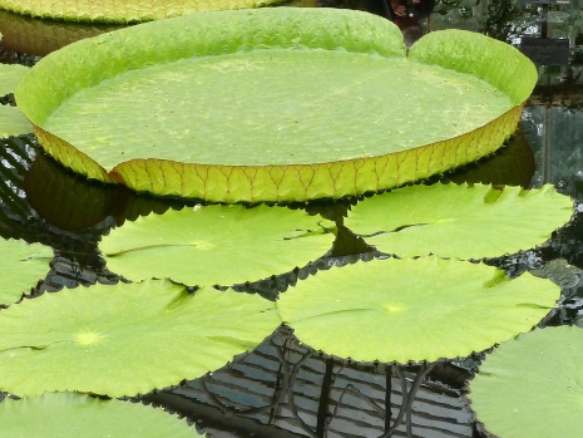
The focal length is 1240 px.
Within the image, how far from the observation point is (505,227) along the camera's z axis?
222 cm

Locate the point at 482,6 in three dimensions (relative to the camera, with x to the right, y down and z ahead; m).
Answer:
(0.57, -0.63, 3.71)

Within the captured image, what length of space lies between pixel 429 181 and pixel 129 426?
3.25ft

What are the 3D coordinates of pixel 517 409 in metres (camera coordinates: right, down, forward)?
(0.31, 0.26, 1.69)

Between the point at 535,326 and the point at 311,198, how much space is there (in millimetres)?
598

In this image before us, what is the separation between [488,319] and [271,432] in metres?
0.39

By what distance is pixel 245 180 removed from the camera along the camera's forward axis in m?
2.34

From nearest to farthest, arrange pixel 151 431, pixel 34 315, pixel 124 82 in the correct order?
pixel 151 431 < pixel 34 315 < pixel 124 82

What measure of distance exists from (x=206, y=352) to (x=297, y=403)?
0.16 m

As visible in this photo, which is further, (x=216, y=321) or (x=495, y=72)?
(x=495, y=72)

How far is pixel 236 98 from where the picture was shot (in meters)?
2.86

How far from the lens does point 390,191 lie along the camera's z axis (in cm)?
241

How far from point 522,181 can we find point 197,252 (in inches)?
29.7

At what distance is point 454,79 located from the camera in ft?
9.44

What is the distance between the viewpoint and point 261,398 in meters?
1.83

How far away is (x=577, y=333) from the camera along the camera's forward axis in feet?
6.05

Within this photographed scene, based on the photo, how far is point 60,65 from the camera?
2868 millimetres

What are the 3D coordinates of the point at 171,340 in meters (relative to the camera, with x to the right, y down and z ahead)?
(-0.19, 0.19, 1.90)

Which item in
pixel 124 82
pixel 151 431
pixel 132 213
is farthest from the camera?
pixel 124 82

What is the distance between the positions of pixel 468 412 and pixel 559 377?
142mm

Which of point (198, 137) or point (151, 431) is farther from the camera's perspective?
point (198, 137)

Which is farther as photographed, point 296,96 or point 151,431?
point 296,96

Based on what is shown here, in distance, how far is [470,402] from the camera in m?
1.73
